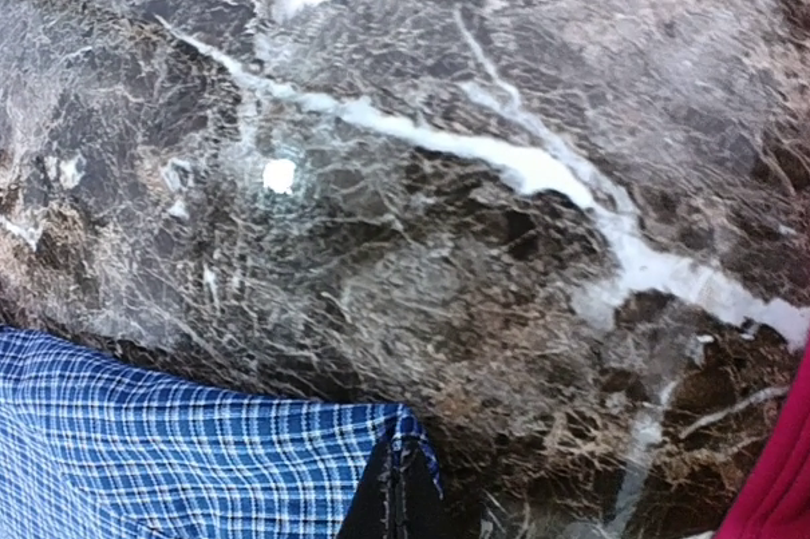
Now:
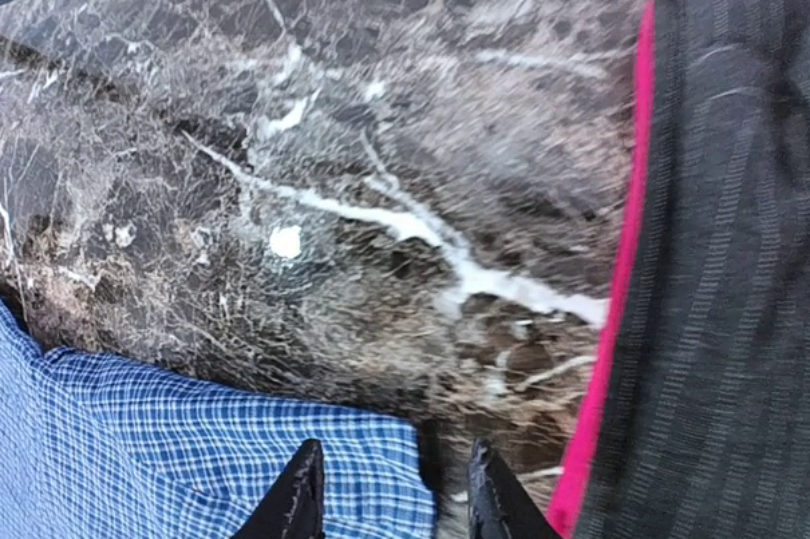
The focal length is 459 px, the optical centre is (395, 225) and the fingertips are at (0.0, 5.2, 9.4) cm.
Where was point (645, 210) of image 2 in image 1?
out of view
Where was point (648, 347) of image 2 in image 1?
out of view
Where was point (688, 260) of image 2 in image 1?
out of view
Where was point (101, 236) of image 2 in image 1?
[42, 173]
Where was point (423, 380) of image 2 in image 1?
[543, 422]
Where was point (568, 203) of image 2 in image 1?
[777, 160]
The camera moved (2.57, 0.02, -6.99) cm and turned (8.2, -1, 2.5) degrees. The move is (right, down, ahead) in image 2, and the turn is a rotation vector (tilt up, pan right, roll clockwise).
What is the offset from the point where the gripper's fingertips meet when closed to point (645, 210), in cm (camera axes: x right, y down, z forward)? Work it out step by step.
Same point in image 1: out of view, so can't triangulate
Estimated depth ~ 11.0 cm
Right of the camera ~ 6.7 cm
Down from the camera ~ -0.4 cm
From the fingertips = (right, down, depth) - fingertips = (6.7, -0.4, 11.0) - (0.0, 5.2, 9.4) = (6.7, -5.6, 1.6) cm
Between the fingers? no
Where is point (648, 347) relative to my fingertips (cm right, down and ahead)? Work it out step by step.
Same point in image 1: out of view, so can't triangulate
Estimated depth ~ 10.0 cm
Right of the camera ~ 6.3 cm
Down from the camera ~ 3.0 cm
From the fingertips = (right, down, depth) - fingertips = (6.3, 3.0, 10.0) - (0.0, 5.2, 9.4) = (6.3, -2.2, 0.6) cm
Between the fingers? no
